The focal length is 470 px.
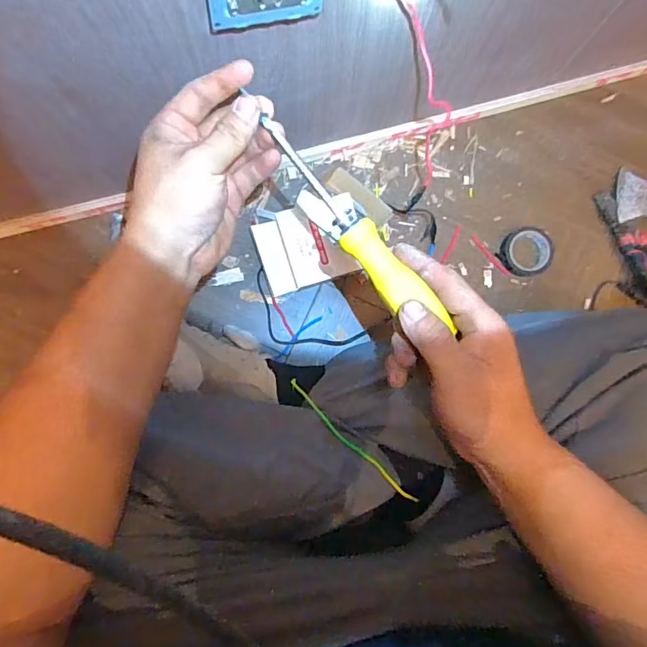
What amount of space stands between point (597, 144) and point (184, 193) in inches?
24.42

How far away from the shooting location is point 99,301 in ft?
0.961

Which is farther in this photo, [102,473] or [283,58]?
[283,58]

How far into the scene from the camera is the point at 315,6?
33.9cm

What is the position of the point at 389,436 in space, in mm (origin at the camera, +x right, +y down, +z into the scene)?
(68, 116, 488)

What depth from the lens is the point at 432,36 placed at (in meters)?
0.431

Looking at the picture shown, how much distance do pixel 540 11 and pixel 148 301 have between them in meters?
0.477

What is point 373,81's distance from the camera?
0.488 m

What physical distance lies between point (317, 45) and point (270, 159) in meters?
0.144

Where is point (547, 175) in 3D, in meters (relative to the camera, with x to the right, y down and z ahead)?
(0.310, -0.206, 0.640)

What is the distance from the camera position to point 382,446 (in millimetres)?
484

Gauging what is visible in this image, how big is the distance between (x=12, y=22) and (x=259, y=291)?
0.358 m

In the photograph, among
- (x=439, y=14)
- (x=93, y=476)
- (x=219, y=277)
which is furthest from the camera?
(x=219, y=277)

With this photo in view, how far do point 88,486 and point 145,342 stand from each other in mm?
95

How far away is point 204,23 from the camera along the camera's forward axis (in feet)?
1.120

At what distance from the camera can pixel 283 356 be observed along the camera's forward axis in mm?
592

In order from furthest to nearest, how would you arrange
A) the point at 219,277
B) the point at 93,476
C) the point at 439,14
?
1. the point at 219,277
2. the point at 439,14
3. the point at 93,476

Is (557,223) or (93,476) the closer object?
(93,476)

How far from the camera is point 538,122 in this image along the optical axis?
64.1 cm

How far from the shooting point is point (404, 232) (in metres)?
0.617

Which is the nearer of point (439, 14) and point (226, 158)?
point (226, 158)

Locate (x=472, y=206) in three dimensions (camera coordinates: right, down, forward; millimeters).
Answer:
(202, -159, 627)

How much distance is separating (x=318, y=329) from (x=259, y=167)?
0.285 metres
